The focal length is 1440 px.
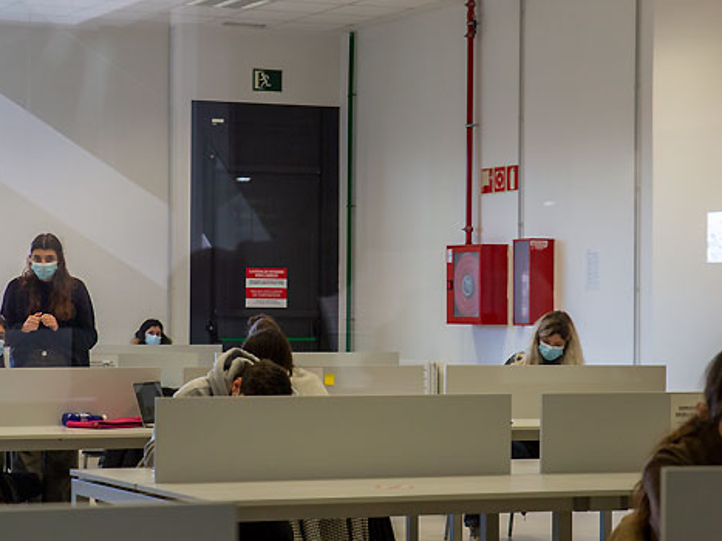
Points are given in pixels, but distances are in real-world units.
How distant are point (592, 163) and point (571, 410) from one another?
15.7 feet

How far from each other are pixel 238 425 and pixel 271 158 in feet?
18.1

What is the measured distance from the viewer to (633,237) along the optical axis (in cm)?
894

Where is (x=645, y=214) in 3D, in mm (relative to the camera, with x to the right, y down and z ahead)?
(1734, -344, 8874)

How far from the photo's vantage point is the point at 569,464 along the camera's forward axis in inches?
186

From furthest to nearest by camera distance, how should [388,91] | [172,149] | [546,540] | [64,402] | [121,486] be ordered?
[388,91] > [172,149] > [546,540] > [64,402] > [121,486]

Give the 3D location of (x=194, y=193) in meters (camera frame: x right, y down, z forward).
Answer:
(-1.07, -0.49, 9.22)

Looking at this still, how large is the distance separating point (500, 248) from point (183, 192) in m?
2.30

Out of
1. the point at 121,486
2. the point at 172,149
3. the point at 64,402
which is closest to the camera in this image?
the point at 121,486

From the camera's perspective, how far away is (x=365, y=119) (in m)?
10.5

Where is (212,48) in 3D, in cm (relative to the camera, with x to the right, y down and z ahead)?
(-97, -145, 943)

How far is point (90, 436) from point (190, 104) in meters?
4.26

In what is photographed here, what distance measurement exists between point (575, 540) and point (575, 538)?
1.7 inches

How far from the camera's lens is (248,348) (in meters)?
5.01

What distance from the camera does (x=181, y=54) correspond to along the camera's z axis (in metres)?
9.16

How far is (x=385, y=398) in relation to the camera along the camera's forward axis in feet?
14.9

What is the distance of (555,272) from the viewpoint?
9633 millimetres

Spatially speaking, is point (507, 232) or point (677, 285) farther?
point (507, 232)

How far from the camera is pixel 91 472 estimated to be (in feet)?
14.3

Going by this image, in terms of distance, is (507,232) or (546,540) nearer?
(546,540)

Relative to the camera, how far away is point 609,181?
915 cm

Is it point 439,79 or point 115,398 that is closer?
point 115,398

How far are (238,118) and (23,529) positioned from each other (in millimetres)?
8139
